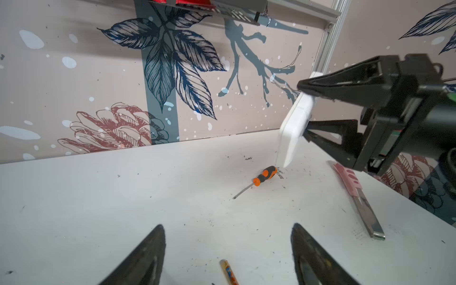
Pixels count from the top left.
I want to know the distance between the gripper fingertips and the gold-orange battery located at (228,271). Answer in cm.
19.1 centimetres
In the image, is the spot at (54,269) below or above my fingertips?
Below
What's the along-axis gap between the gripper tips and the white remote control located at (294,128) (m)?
0.071 metres
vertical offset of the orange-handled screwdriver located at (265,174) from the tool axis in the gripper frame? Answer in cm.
Down 16.9 centimetres
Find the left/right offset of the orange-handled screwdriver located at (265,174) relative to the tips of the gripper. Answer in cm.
Right 10.0 centimetres
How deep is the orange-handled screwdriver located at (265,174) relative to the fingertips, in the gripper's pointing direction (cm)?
26.1 centimetres
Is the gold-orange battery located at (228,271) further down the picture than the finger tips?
Yes
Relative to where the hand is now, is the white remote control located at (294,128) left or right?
Right
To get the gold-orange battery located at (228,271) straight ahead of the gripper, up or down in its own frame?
Down
